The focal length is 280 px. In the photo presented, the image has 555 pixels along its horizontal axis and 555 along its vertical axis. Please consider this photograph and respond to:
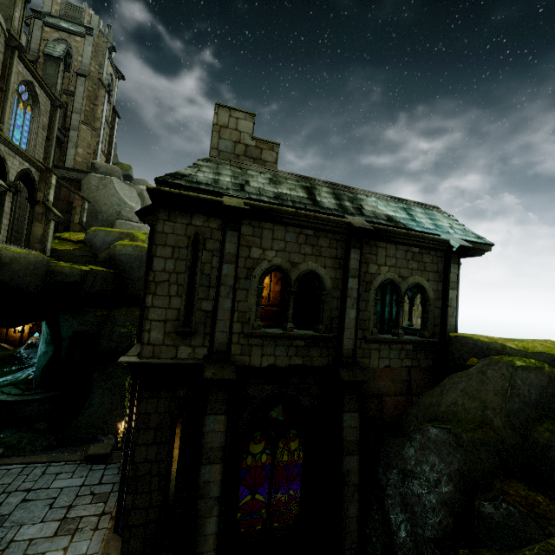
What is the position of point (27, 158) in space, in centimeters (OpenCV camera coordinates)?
(-1447, -690, 1605)

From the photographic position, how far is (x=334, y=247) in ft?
27.3

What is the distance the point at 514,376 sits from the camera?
20.2 ft

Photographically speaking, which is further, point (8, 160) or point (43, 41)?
point (43, 41)

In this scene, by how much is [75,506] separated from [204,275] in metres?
9.04

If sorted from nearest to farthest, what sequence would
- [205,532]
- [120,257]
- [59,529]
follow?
[205,532] → [59,529] → [120,257]

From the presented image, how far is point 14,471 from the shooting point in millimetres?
10414

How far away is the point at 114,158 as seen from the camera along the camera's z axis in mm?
35188

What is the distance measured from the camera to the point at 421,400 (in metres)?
8.09

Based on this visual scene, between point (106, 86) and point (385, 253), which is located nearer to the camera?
point (385, 253)

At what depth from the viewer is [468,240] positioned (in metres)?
10.5

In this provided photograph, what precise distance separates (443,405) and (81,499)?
11.9 m

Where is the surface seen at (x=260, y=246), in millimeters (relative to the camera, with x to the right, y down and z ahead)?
(-467, -851, 7668)

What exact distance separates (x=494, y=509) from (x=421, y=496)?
65.8 inches

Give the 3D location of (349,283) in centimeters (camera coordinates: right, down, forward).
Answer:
(214, 17, 829)

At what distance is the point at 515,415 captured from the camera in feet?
19.5

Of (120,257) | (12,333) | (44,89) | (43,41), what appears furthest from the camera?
(12,333)

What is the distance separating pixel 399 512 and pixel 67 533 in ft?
30.8

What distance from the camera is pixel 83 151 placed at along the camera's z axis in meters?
26.9

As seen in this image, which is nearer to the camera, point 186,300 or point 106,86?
point 186,300

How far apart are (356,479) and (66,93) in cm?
3713

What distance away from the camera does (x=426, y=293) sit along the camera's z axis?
9.31 meters

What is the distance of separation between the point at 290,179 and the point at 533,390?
8333 mm
